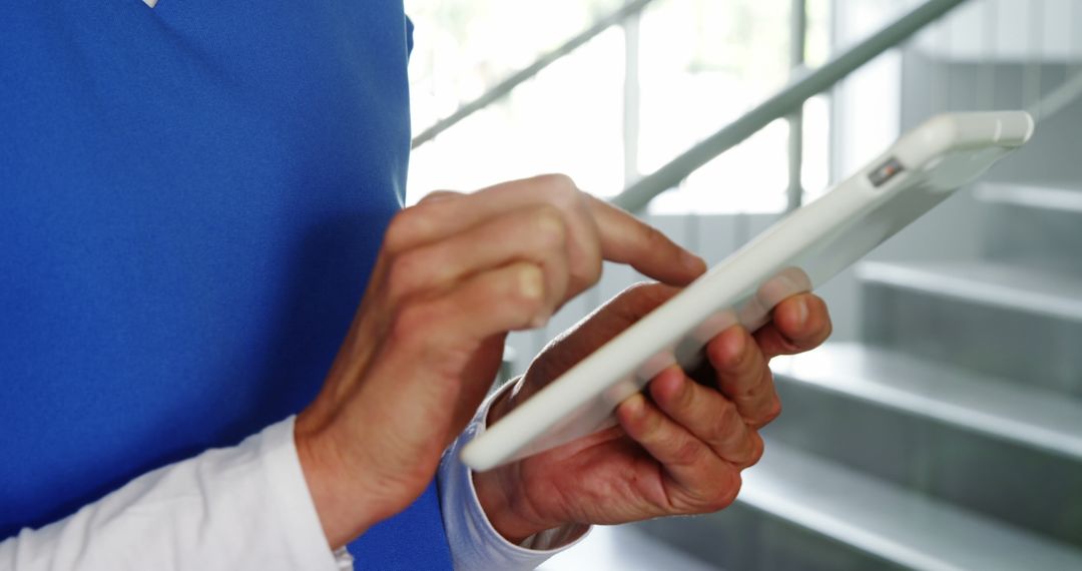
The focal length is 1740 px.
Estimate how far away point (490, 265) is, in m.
0.59
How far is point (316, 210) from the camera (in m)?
0.78
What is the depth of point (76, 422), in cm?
69.0
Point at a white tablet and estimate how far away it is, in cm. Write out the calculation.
Position in the image: (756, 280)
Edge pixels: (471, 466), (1020, 111)
Apparent size = sqrt((1020 - 471)**2 + (466 - 111)**2) = 654 px
Real size ~ 22.5 cm
Depth = focal length * real size / apparent size = 1740 * 22.5 / 654 = 59.9 cm
